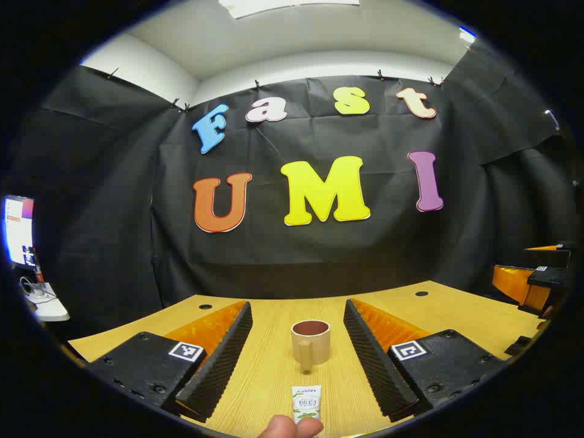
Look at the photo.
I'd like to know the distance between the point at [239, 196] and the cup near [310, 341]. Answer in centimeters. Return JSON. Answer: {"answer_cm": 68.1}
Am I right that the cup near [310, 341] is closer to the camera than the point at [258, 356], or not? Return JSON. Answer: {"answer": true}
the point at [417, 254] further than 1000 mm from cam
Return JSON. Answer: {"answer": false}
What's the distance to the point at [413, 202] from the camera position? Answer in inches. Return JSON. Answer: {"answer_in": 26.0}
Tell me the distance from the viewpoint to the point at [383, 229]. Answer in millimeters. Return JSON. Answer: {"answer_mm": 679}
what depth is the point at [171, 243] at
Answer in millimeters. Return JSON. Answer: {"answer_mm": 770}
